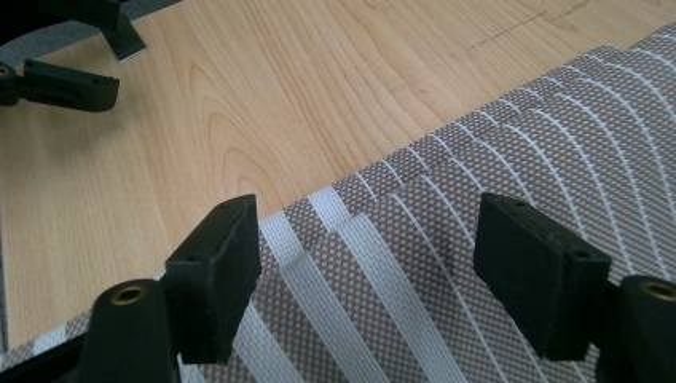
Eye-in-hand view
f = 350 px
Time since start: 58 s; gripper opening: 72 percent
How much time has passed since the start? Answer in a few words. 58 s
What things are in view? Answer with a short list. Striped cloth, wooden surface, black gripper fingers, other black parts
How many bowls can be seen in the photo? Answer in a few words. None at all
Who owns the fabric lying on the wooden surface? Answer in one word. Unknown
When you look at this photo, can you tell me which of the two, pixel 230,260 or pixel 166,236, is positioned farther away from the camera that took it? pixel 166,236
